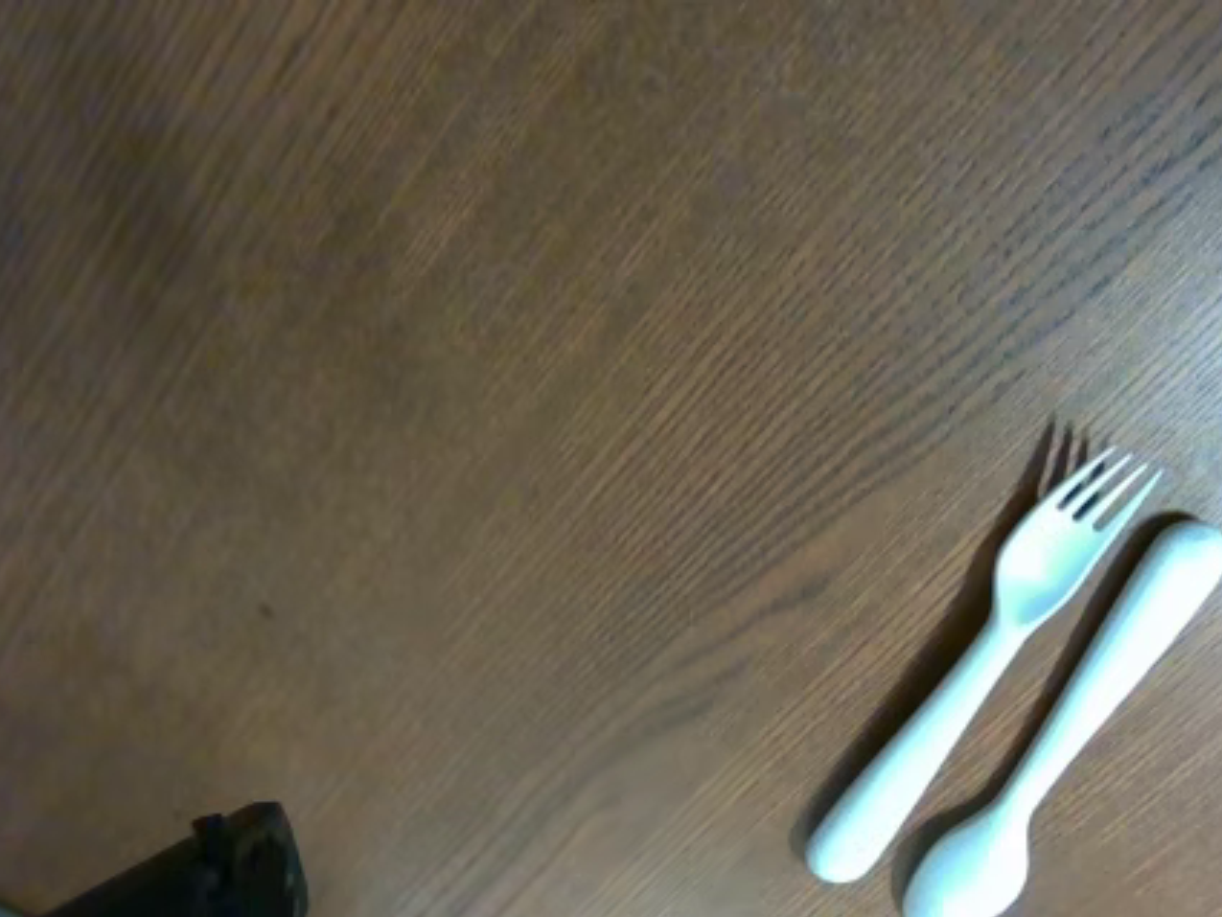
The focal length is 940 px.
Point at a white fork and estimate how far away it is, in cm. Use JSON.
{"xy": [1056, 544], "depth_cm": 25.4}
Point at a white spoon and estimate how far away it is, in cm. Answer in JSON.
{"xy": [973, 866], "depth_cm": 29.1}
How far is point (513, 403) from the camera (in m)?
0.246
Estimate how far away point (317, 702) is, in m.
0.279
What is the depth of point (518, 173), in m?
0.226
